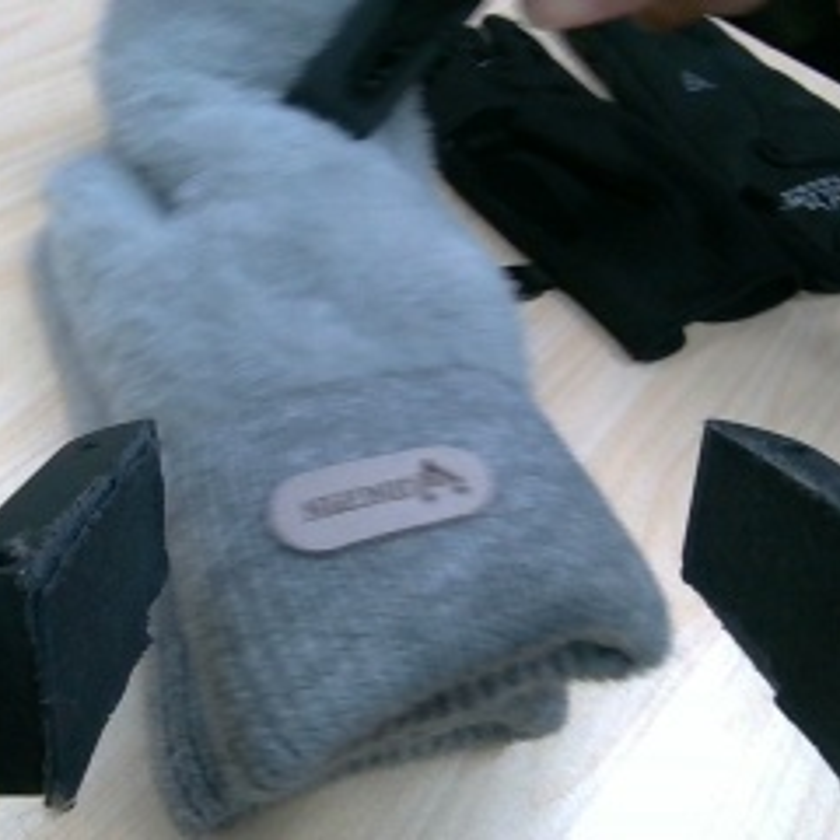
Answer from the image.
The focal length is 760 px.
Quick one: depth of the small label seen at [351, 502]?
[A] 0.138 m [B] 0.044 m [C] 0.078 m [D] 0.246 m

[A] 0.138 m

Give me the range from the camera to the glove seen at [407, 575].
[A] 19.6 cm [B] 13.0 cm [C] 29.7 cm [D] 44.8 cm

[B] 13.0 cm

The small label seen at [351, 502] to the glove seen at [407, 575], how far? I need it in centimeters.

1.7 cm

